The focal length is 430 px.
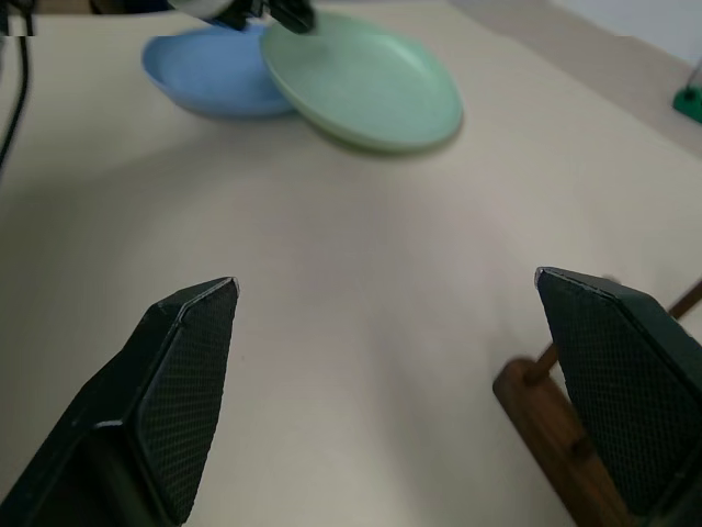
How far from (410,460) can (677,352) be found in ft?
0.536

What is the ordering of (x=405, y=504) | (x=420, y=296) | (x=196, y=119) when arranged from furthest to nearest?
(x=196, y=119)
(x=420, y=296)
(x=405, y=504)

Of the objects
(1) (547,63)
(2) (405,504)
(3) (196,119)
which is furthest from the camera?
(1) (547,63)

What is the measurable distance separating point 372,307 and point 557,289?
0.569ft

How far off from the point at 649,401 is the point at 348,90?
1.311 ft

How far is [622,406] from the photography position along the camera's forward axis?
2.78 inches

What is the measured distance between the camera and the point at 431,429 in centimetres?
21.5

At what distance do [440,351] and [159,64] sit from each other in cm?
37.2

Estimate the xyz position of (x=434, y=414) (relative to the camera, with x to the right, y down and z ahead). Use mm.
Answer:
(45, 77, 221)

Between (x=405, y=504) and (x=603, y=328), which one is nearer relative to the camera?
(x=603, y=328)

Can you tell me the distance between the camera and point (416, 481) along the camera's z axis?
198 mm

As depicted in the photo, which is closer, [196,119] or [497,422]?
[497,422]

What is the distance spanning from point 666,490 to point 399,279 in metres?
0.217

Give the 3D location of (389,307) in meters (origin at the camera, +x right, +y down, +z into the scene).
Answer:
(0.027, 0.027, 0.263)

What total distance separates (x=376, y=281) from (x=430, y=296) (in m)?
0.035

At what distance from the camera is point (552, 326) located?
0.315ft

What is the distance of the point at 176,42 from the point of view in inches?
17.03

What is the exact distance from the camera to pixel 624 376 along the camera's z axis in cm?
7.0

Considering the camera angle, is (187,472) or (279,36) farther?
(279,36)

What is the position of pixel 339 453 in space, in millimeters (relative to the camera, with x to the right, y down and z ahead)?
(-3, 89, 202)

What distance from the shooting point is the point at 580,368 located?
0.083 metres

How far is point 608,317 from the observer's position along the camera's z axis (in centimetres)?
7.4

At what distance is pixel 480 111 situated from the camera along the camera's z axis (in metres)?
0.435
